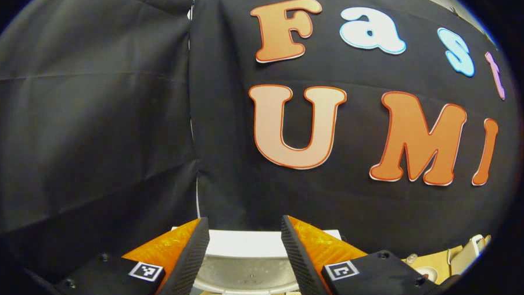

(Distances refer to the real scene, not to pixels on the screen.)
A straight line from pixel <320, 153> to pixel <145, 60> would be 722 mm long.
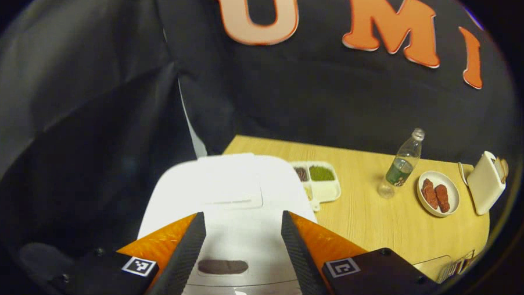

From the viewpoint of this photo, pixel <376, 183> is 459 mm away.
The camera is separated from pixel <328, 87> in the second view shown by 533 mm.
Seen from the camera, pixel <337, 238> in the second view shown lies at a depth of 104 mm.
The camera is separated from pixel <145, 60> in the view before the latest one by 510 mm.
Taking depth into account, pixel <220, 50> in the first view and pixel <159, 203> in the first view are 777 mm apart.
